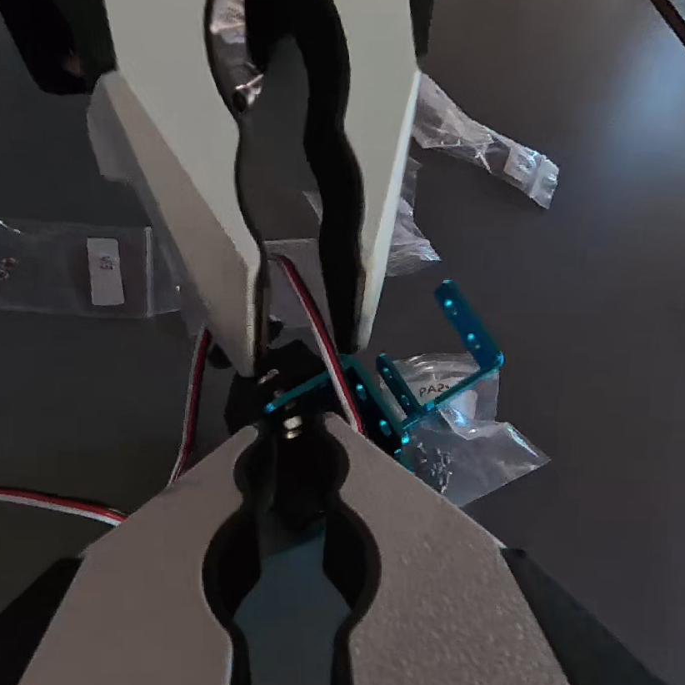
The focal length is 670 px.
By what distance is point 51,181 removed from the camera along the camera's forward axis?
0.252 m

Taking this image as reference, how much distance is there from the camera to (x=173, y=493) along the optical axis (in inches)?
4.08

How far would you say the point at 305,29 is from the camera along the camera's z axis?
0.167 metres

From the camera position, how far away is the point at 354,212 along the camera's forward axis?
6.34 inches
